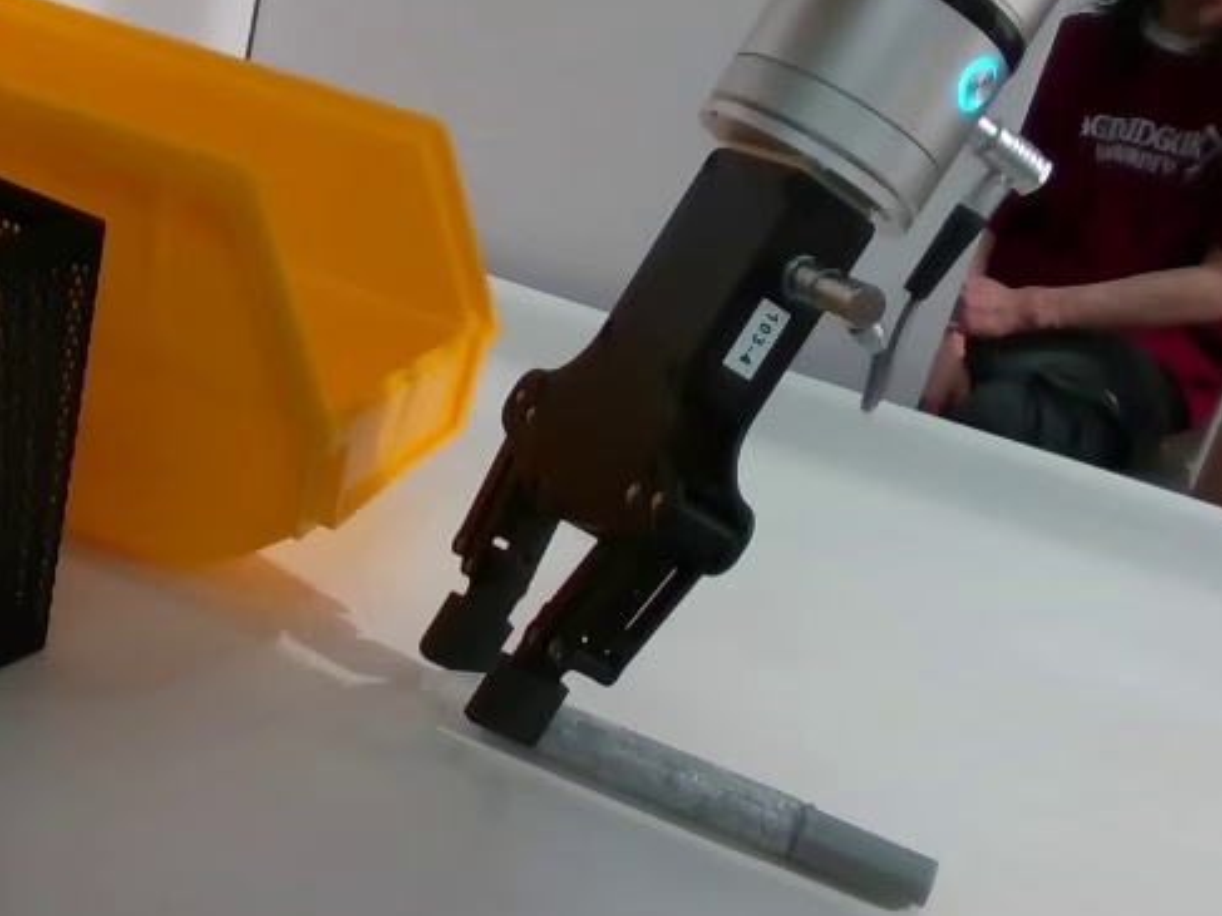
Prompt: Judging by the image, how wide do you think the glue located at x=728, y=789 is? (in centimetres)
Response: About 1.7 cm.

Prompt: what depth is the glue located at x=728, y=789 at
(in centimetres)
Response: About 37.0 cm.

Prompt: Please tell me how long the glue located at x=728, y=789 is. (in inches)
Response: About 3.8 in.

